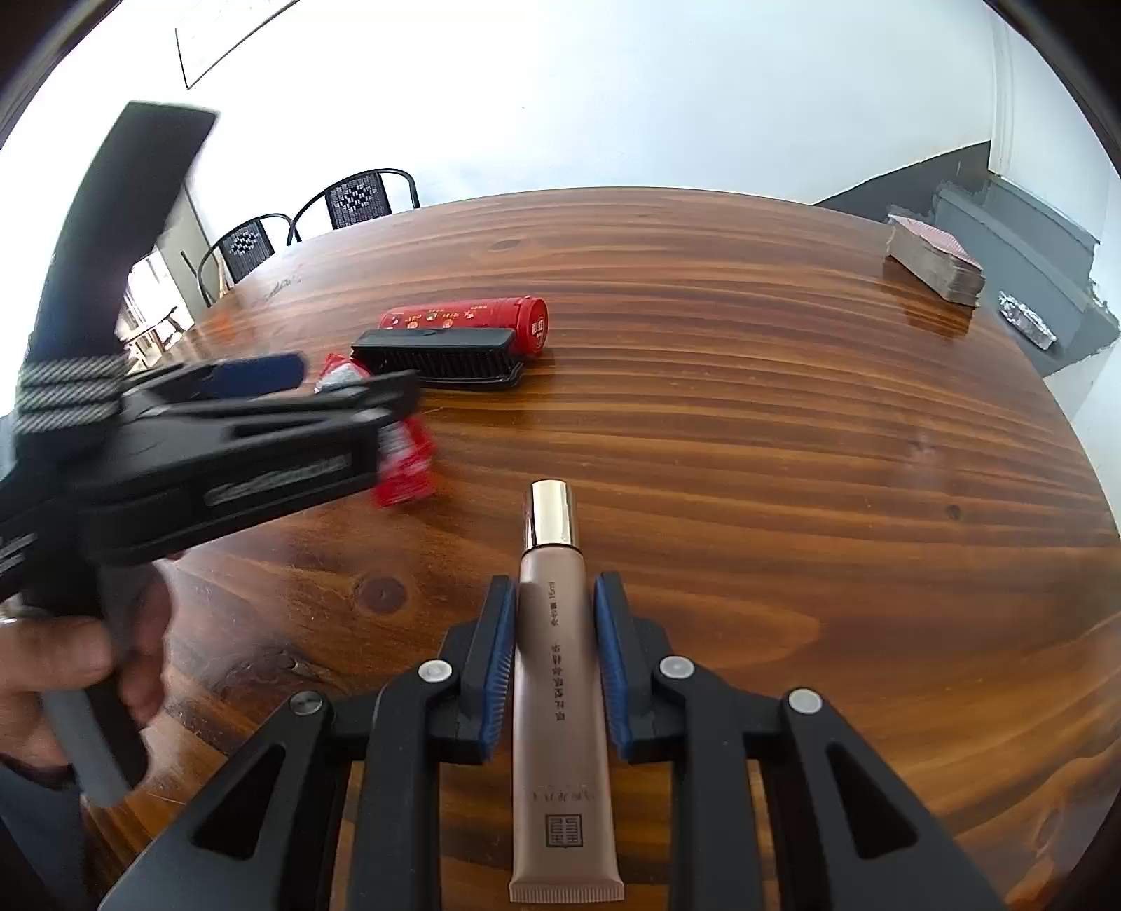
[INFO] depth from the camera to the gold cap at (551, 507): 5.3 inches.
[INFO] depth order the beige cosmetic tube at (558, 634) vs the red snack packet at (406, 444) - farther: The red snack packet.
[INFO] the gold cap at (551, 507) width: 0.6 inches.
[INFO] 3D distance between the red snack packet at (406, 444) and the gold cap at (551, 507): 2.5 inches.
